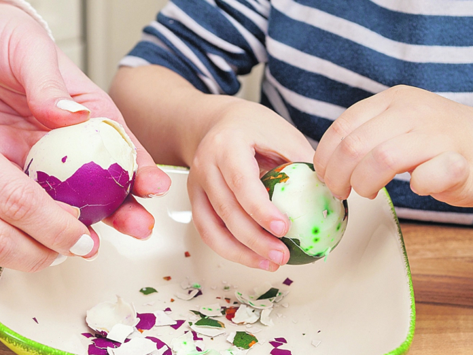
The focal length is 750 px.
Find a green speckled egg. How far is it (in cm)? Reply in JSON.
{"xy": [306, 211], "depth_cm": 32.0}
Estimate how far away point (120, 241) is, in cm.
36.5
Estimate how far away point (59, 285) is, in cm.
33.5
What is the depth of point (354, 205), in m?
0.352
